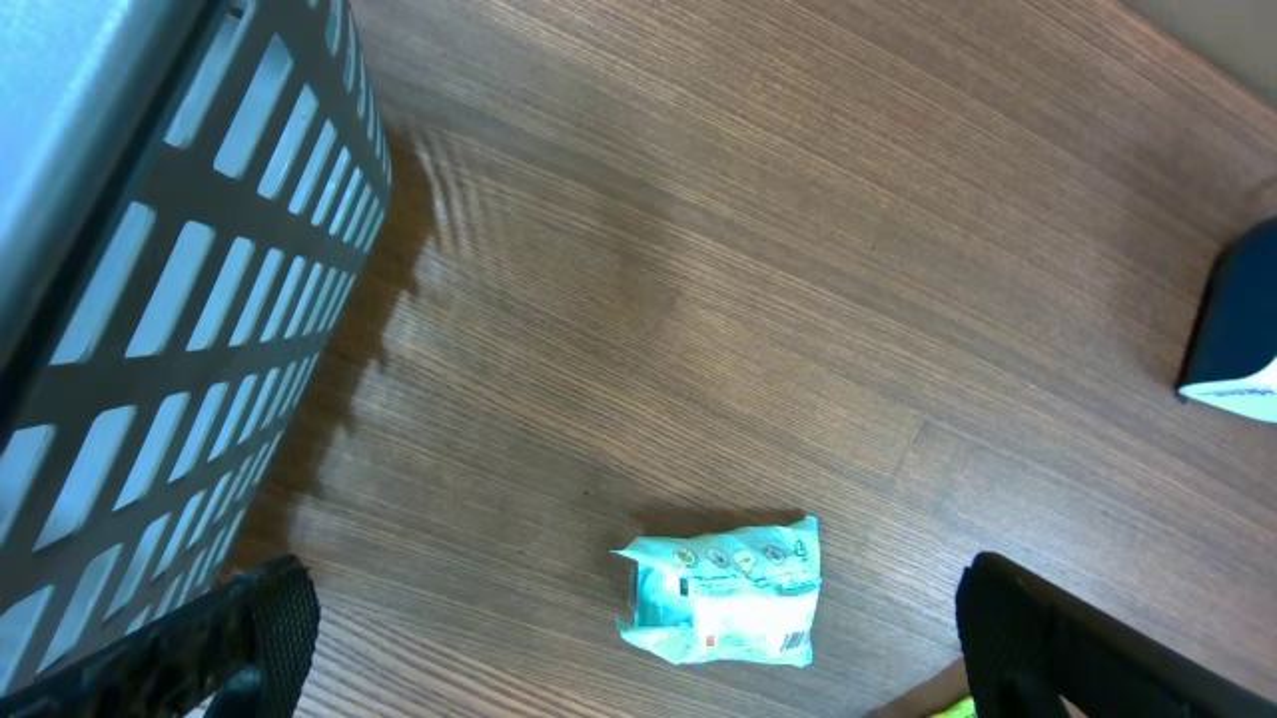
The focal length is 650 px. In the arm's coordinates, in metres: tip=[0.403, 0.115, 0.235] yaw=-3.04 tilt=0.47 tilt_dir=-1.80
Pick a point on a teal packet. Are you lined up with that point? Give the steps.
Teal packet: pixel (723, 591)
Going straight down, the gripper lands at: (561, 419)
Offset right in the image ≈ 0.077 m
Offset up in the image ≈ -0.081 m
Image right, in the arm's axes = (cos(yaw), sin(yaw)) = (cos(-3.04), sin(-3.04)) = (-0.995, -0.101)
Image up, in the arm's axes = (-sin(yaw), cos(yaw)) = (0.101, -0.995)
Move = offset right · image right + offset up · image up = 0.077 · (-0.995, -0.101) + (-0.081) · (0.101, -0.995) = (-0.085, 0.073) m
Target = tip + move = (0.403, 0.115) + (-0.085, 0.073) = (0.318, 0.188) m
Distance to move = √((-0.085)² + 0.073²) = 0.112 m
Lined up (within 0.02 m)? 0.112 ≥ 0.02, so no
